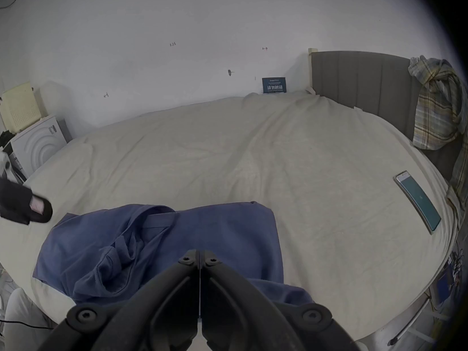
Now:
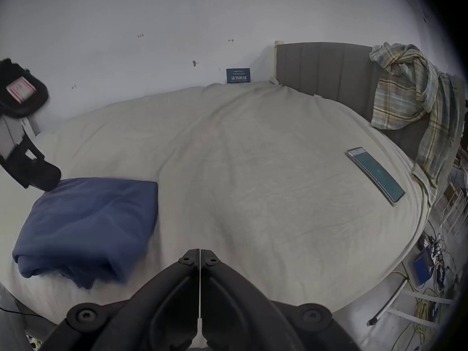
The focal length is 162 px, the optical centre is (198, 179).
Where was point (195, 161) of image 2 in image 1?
[257, 190]
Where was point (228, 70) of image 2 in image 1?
[264, 79]
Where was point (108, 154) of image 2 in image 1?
[154, 173]
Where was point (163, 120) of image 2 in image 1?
[210, 136]
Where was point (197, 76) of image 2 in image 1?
[233, 86]
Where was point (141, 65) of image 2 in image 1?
[175, 75]
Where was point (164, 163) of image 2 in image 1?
[224, 191]
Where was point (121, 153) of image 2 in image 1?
[170, 174]
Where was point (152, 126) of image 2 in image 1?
[198, 143]
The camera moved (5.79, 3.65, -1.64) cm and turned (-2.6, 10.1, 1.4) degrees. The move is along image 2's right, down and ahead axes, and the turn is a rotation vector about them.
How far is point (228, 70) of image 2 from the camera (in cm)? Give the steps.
Same point in image 1: (264, 79)
Lens distortion: too large to triangulate
Depth ≈ 97.9 cm
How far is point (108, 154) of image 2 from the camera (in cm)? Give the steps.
Same point in image 1: (154, 173)
Lens distortion: too large to triangulate
Depth ≈ 35.8 cm
